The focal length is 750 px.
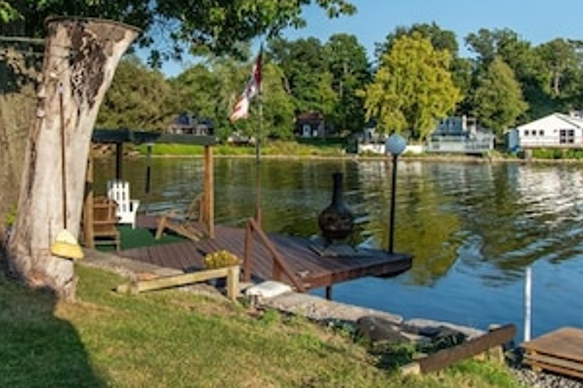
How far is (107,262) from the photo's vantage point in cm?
1098

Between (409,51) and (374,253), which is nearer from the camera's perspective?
(374,253)

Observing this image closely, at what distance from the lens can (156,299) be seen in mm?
8293

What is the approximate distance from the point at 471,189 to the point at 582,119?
35698 mm

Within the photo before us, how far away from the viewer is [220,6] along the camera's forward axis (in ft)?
30.7

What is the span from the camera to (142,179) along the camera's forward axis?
40.8m

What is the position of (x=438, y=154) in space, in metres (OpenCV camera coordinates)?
(12.53, -3.56, 67.42)

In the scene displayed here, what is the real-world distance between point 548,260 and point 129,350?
16.0 m

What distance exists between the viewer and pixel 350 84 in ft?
255

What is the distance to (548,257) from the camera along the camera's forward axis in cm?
2045

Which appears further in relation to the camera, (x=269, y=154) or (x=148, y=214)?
(x=269, y=154)

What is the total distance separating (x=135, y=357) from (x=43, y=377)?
0.85 m

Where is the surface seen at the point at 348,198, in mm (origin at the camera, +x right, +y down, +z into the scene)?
(2410, 174, 33402)

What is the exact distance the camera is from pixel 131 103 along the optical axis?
5468 cm

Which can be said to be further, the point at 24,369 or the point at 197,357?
the point at 197,357

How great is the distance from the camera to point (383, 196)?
1349 inches

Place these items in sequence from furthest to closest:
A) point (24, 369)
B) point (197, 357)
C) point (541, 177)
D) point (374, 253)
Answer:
point (541, 177) → point (374, 253) → point (197, 357) → point (24, 369)

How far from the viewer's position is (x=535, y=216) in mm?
28377

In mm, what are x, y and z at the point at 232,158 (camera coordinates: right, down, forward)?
(-5169, -3115, 64500)

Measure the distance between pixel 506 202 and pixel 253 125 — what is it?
3764 cm

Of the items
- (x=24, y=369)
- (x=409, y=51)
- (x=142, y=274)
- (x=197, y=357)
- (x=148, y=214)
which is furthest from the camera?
(x=409, y=51)

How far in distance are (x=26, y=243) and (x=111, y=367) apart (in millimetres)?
2206

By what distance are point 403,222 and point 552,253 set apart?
639 cm
